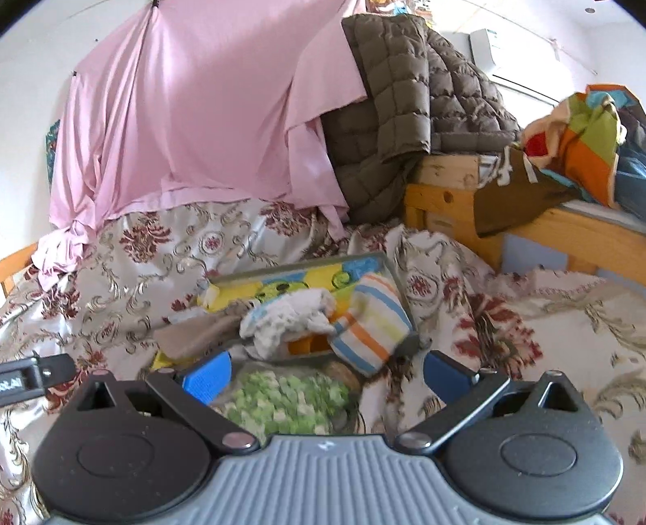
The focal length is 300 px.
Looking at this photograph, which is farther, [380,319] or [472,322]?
[380,319]

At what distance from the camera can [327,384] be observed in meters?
0.279

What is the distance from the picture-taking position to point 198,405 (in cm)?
6.7

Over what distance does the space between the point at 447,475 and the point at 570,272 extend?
0.385 metres

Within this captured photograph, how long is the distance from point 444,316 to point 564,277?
0.177m

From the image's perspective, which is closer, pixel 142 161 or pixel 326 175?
pixel 326 175

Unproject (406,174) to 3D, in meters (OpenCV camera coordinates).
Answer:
(0.201, -0.214, 0.693)

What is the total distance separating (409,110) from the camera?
0.577 m

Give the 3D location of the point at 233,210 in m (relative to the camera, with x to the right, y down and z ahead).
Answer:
(-0.223, -0.130, 0.726)

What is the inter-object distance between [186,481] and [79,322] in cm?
64.6

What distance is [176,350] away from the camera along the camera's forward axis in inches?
13.01

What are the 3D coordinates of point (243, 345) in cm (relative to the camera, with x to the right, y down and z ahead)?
(-9.9, 10.2, 35.5)

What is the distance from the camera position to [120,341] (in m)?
0.449

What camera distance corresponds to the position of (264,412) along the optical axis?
244 millimetres

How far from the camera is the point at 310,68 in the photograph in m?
0.765

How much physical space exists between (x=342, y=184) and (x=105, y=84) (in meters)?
1.038

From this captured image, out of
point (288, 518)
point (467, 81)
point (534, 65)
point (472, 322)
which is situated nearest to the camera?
point (288, 518)

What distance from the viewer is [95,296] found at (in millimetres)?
503

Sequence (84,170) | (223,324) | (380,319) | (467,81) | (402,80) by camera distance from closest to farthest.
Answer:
1. (380,319)
2. (223,324)
3. (402,80)
4. (467,81)
5. (84,170)

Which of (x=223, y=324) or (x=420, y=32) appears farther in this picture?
(x=420, y=32)

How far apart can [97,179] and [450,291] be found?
1.148 m

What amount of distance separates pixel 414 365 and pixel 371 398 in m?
0.079

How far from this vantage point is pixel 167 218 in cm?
70.0
